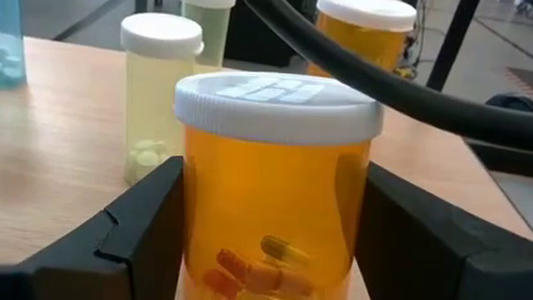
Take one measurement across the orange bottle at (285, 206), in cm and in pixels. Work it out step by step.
Physical size ~ 3.6 cm
Endpoints: (184, 206), (361, 206)
Apparent size = 361 - 184 = 177 px
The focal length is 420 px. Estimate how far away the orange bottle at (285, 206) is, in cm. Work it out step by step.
Distance from the camera = focal length * physical size / apparent size = 420 * 3.6 / 177 = 8.5 cm
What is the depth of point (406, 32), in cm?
18.7
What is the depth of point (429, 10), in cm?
349.3
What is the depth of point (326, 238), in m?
0.08
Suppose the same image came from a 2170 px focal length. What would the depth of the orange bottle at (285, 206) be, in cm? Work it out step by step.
Distance from the camera = focal length * physical size / apparent size = 2170 * 3.6 / 177 = 44.1 cm
